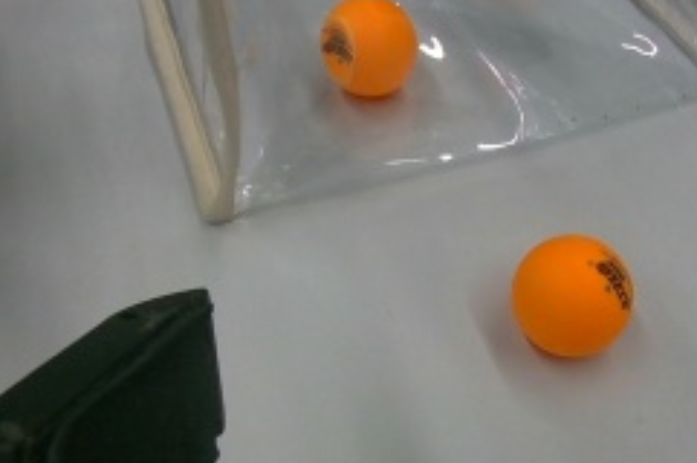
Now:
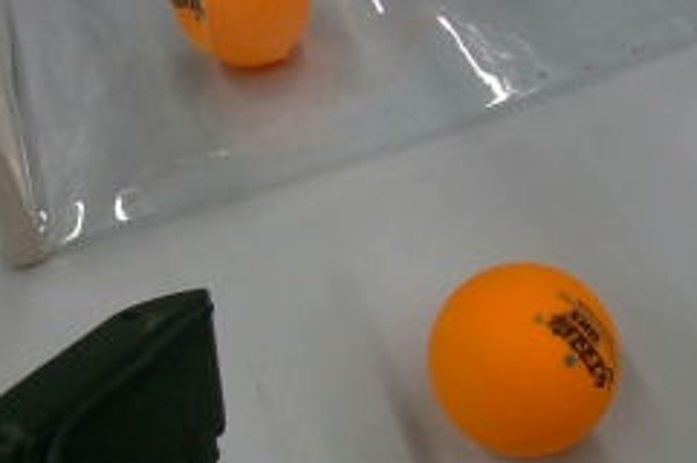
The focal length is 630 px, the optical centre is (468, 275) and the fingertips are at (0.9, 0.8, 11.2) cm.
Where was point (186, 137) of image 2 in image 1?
[323, 143]
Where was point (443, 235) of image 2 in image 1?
[507, 222]
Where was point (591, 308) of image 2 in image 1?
[619, 262]
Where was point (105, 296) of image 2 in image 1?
[277, 247]
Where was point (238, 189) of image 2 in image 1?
[363, 182]
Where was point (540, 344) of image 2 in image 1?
[589, 277]
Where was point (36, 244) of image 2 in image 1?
[231, 207]
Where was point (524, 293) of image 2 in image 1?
[579, 249]
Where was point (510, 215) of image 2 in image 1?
[552, 212]
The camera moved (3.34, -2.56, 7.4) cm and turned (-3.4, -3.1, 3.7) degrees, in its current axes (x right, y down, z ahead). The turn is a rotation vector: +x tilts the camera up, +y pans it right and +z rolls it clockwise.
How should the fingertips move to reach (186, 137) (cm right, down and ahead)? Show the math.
In image 1: (323, 143)
Lens distortion: small
Without the rotation = (323, 143) rotated by (3.4, 3.1, -3.7) degrees = (347, 114)
Shift in x = 347 - 186 = 161 px
Pixels from centre = 347 - 468 = -121 px
Depth = (focal length * move right - pixels from centre * move ahead) / shift = (630 * 3.34 - (-121) * 7.4) / 161 = (2104.2 - (-895.4)) / 161 = 2999.6 / 161 = 18.6 cm
Right of the camera = (x - centre x) * depth / focal length = (186 - 468) * 18.6 / 630 = -8.3 cm
Down from the camera = (y - centre y) * depth / focal length = (137 - 275) * 18.6 / 630 = -4.1 cm
Offset = (right, down, depth) - fingertips = (-8.3, -4.1, 18.6) - (0.9, 0.8, 11.2) = (-9.2, -4.9, 7.4) cm
Between the fingers? no
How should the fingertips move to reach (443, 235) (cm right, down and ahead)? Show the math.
In image 1: (507, 222)
Lens distortion: small
Without the rotation = (507, 222) rotated by (3.4, 3.1, -3.7) degrees = (537, 180)
Shift in x = 537 - 443 = 94 px
Pixels from centre = 537 - 468 = 69 px
Depth = (focal length * move right - pixels from centre * move ahead) / shift = (630 * 3.34 - 69 * 7.4) / 94 = (2104.2 - 510.6) / 94 = 1593.6 / 94 = 17.0 cm
Right of the camera = (x - centre x) * depth / focal length = (443 - 468) * 17.0 / 630 = -0.7 cm
Down from the camera = (y - centre y) * depth / focal length = (235 - 275) * 17.0 / 630 = -1.1 cm
Offset = (right, down, depth) - fingertips = (-0.7, -1.1, 17.0) - (0.9, 0.8, 11.2) = (-1.6, -1.9, 5.8) cm
Between the fingers? no
